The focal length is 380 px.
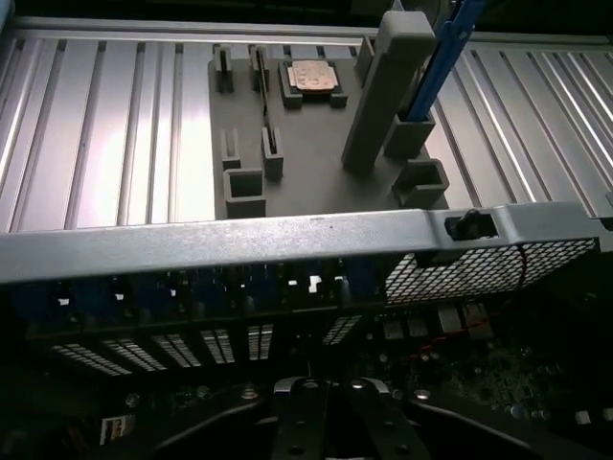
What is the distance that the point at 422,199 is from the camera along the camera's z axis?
1.070ft

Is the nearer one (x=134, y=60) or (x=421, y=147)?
(x=421, y=147)

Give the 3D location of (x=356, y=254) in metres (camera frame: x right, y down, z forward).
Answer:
(0.017, 0.007, 0.126)

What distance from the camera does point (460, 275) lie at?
0.209 m

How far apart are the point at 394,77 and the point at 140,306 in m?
0.222

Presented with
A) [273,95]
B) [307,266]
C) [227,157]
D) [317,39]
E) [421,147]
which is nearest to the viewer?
[307,266]

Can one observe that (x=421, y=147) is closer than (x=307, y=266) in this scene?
No

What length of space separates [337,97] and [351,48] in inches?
4.42

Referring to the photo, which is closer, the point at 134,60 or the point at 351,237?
the point at 351,237

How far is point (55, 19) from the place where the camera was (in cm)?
41.9

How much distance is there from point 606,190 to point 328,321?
380 millimetres

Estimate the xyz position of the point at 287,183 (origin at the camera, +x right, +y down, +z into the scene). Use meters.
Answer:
(-0.016, -0.047, 0.344)

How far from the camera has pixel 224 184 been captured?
291 millimetres

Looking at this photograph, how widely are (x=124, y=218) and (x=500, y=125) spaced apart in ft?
1.314

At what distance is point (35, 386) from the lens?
159 mm

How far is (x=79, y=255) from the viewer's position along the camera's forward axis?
0.114 metres

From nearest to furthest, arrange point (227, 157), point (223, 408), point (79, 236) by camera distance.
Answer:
1. point (223, 408)
2. point (79, 236)
3. point (227, 157)

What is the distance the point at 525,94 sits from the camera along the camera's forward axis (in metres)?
0.453

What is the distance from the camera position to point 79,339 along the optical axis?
14.9 cm

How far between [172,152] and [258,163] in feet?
0.265

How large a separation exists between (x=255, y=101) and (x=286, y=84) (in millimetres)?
36

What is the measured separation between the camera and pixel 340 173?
14.01 inches

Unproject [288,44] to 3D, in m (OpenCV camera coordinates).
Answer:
(-0.020, -0.227, 0.447)
